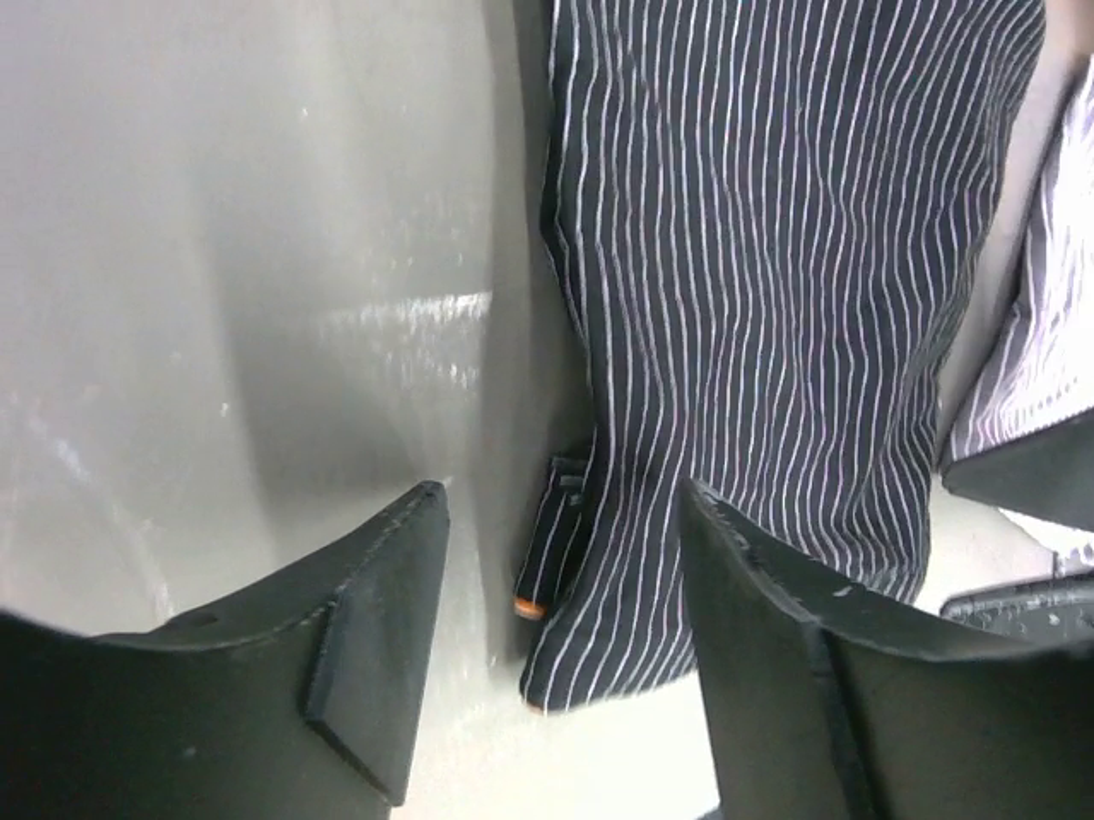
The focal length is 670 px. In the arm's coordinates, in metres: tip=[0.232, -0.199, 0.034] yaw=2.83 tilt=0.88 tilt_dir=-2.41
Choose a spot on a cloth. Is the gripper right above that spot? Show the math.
Cloth: at (776, 169)
Where the gripper would land: (514, 476)
Gap right in the image ≈ 0.075 m
Gap up in the image ≈ 0.080 m
Image right, in the arm's axes = (cos(yaw), sin(yaw)) = (cos(2.83), sin(2.83)) = (-0.952, 0.307)
Image up, in the arm's axes = (-sin(yaw), cos(yaw)) = (-0.307, -0.952)
Move = gap right × image right + gap up × image up = 0.075 × (-0.952, 0.307) + 0.080 × (-0.307, -0.952) = (-0.096, -0.053) m
Goal = tip + move = (0.232, -0.199) + (-0.096, -0.053) = (0.136, -0.252) m
Distance to move = √((-0.096)² + (-0.053)²) = 0.110 m
Lined up (within 0.02 m)? 0.110 ≥ 0.02, so no
